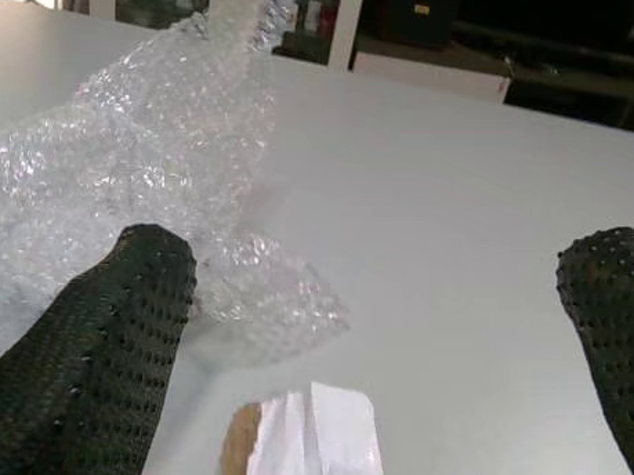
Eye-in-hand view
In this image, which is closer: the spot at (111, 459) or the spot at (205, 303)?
spot at (111, 459)
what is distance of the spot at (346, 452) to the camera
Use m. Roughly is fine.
0.21
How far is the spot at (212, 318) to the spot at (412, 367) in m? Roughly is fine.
0.09
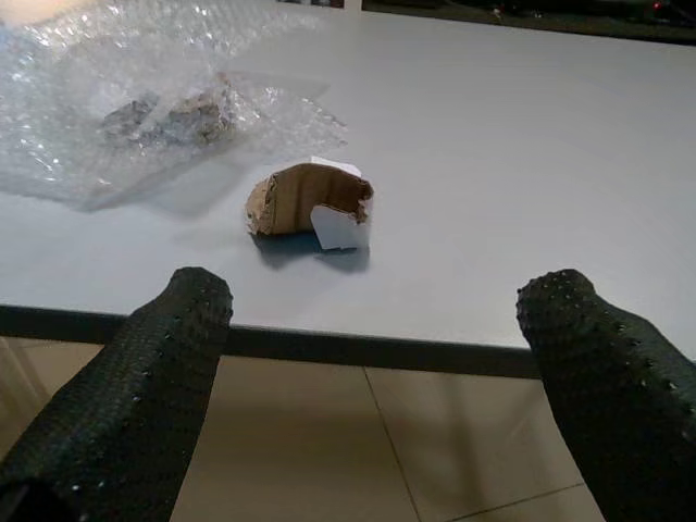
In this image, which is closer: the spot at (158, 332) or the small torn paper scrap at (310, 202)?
spot at (158, 332)
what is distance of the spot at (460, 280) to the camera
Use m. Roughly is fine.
0.19
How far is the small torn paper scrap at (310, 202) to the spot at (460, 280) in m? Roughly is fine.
0.07
